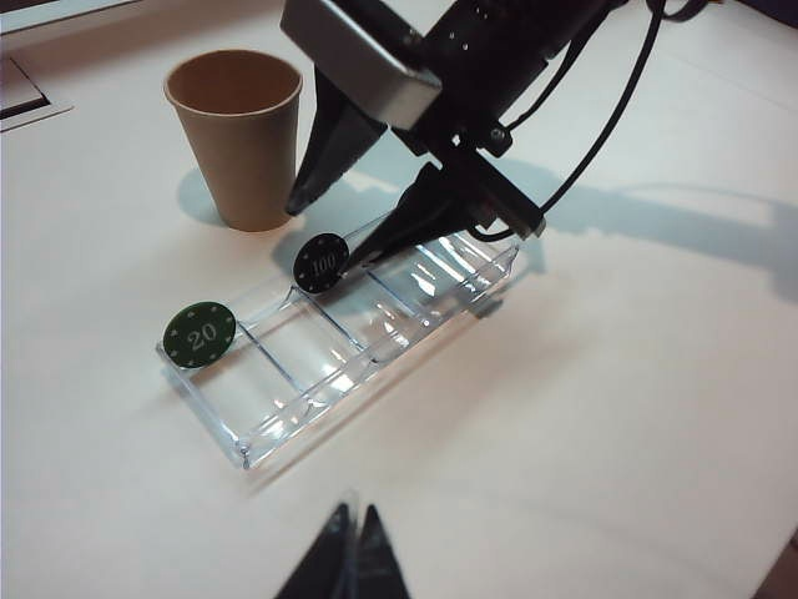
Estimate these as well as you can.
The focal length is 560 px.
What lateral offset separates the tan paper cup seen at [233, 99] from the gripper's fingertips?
Just about 10.6 centimeters left.
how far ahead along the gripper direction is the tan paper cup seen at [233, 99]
About 31.3 centimeters, forward only.
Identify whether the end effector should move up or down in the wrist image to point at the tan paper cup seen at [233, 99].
Go up.
